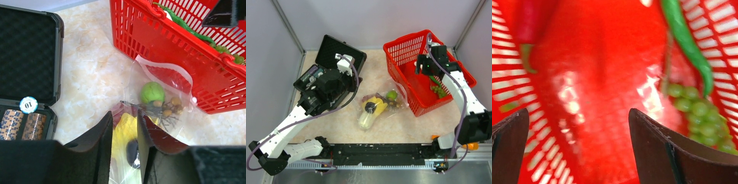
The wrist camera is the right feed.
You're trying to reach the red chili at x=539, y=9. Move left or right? Left.
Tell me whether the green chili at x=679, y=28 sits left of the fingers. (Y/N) N
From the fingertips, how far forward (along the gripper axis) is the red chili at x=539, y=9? Still 20.2 centimetres.
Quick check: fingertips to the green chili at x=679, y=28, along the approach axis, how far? Approximately 17.0 centimetres.
